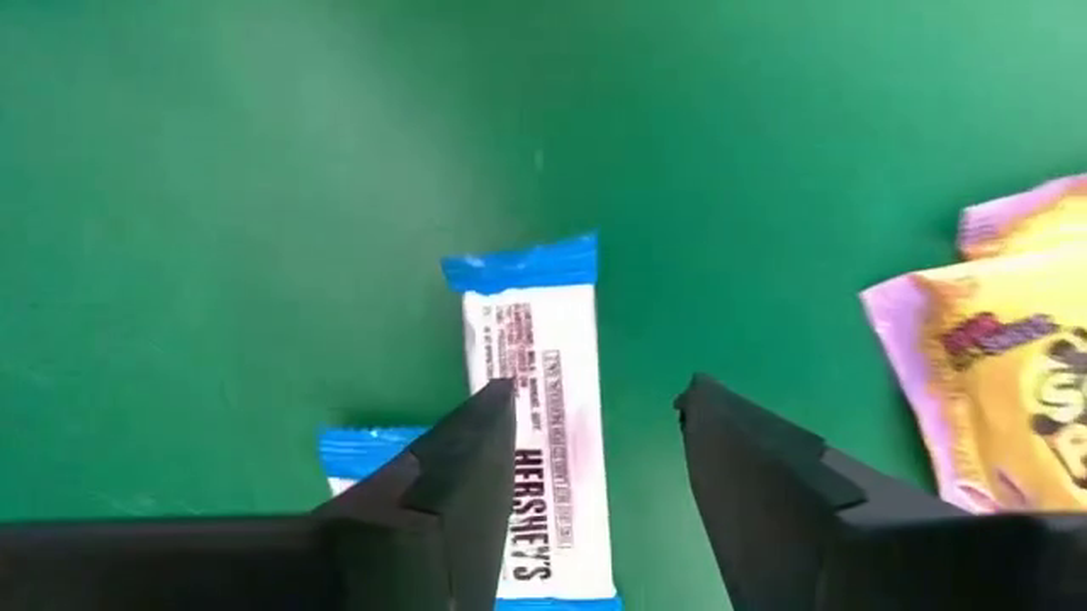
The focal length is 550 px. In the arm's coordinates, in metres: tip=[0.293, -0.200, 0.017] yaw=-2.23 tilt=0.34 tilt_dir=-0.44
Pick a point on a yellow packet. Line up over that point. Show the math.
Yellow packet: pixel (1002, 355)
Where the gripper would land: (605, 387)
Error right in the image ≈ 0.082 m
Error up in the image ≈ 0.008 m
Image right, in the arm's axes = (cos(yaw), sin(yaw)) = (cos(-2.23), sin(-2.23)) = (-0.612, -0.790)
Image up, in the arm's axes = (-sin(yaw), cos(yaw)) = (0.790, -0.612)
Move = error right · image right + error up · image up = 0.082 · (-0.612, -0.790) + 0.008 · (0.790, -0.612) = (-0.044, -0.070) m
Goal = tip + move = (0.293, -0.200) + (-0.044, -0.070) = (0.249, -0.270) m
Length of the move = √((-0.044)² + (-0.070)²) = 0.083 m
Lined up before moving (within 0.02 m)? 0.083 ≥ 0.02, so no
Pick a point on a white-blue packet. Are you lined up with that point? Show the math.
White-blue packet: pixel (547, 423)
Where the gripper would land: (605, 387)
Error right in the image ≈ -0.012 m
Error up in the image ≈ -0.008 m
Image right, in the arm's axes = (cos(yaw), sin(yaw)) = (cos(-2.23), sin(-2.23)) = (-0.612, -0.790)
Image up, in the arm's axes = (-sin(yaw), cos(yaw)) = (0.790, -0.612)
Move = error right · image right + error up · image up = -0.012 · (-0.612, -0.790) + (-0.008) · (0.790, -0.612) = (0.001, 0.014) m
Goal = tip + move = (0.293, -0.200) + (0.001, 0.014) = (0.294, -0.186) m
Length of the move = √(0.001² + 0.014²) = 0.014 m
Lined up (within 0.02 m)? 0.014 < 0.02, so yes
